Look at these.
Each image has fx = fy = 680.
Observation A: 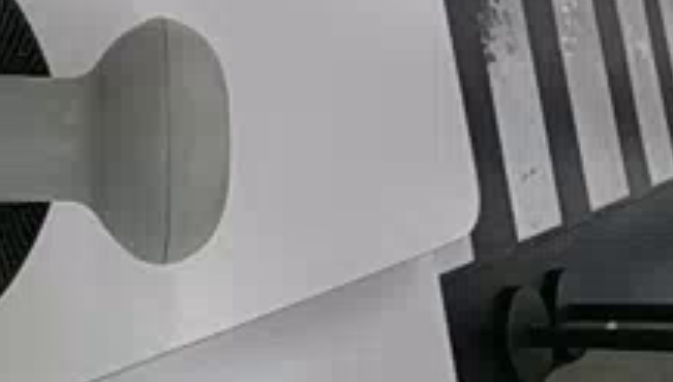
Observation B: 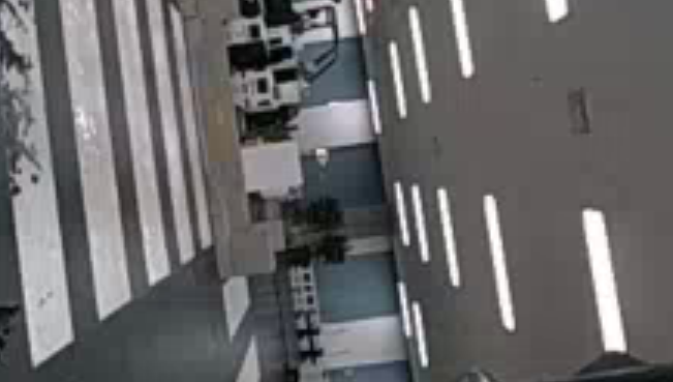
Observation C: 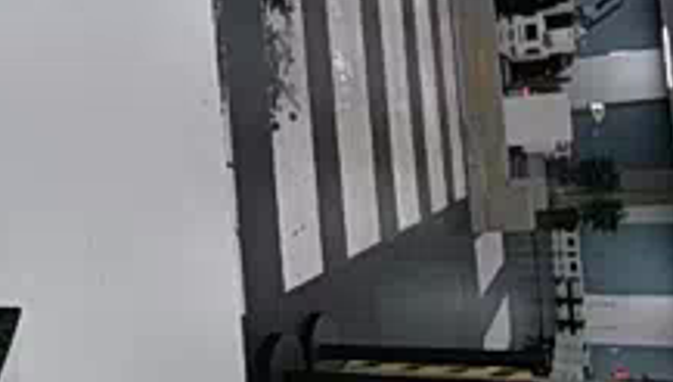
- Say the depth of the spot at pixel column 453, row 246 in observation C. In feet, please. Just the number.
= 19
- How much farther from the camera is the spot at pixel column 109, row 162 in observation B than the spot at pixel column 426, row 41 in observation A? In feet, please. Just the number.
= 10
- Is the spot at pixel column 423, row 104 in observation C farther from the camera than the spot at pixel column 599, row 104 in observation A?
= yes
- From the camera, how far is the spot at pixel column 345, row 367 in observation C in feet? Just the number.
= 10
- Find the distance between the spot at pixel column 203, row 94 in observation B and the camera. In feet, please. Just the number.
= 23
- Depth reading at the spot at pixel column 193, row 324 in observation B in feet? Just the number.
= 17
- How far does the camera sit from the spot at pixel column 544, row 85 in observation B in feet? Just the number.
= 15
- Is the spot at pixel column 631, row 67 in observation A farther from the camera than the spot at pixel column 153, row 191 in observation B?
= no
